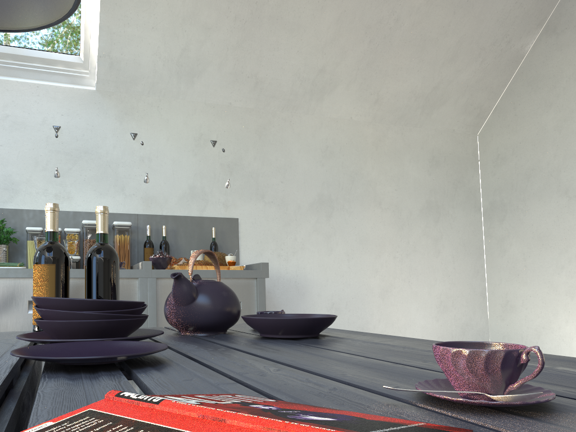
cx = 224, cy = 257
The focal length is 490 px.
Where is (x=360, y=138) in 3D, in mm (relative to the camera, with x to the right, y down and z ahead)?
(1144, -1016, 4190)

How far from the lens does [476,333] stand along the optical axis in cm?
442

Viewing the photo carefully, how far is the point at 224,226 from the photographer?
3.73m

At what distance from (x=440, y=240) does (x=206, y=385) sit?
4.27 m

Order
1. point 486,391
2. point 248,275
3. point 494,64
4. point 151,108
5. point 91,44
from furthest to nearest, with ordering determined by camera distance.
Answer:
1. point 494,64
2. point 151,108
3. point 91,44
4. point 248,275
5. point 486,391

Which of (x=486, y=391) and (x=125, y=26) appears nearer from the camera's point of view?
(x=486, y=391)

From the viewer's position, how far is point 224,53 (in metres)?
3.54

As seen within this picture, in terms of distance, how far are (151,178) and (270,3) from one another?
1.47 m

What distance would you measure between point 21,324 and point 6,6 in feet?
6.46

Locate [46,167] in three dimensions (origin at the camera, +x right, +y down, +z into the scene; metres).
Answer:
(-1.23, -0.62, 3.36)

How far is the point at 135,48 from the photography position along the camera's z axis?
11.1ft

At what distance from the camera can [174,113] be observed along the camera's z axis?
368 centimetres

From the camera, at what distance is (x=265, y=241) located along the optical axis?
12.6 ft

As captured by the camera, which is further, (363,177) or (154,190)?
(363,177)

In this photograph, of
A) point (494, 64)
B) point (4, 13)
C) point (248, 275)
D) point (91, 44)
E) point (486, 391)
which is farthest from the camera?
point (494, 64)

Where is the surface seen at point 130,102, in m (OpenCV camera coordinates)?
(-0.69, -1.13, 3.58)

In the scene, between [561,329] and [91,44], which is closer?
[91,44]

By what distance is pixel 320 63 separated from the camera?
3.76 meters

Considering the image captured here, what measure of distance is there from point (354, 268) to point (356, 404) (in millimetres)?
3727

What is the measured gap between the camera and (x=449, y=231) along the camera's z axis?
14.5 ft

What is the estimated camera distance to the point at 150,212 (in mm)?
3568

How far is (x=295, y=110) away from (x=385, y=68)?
78 cm

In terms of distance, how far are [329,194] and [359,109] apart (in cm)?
78
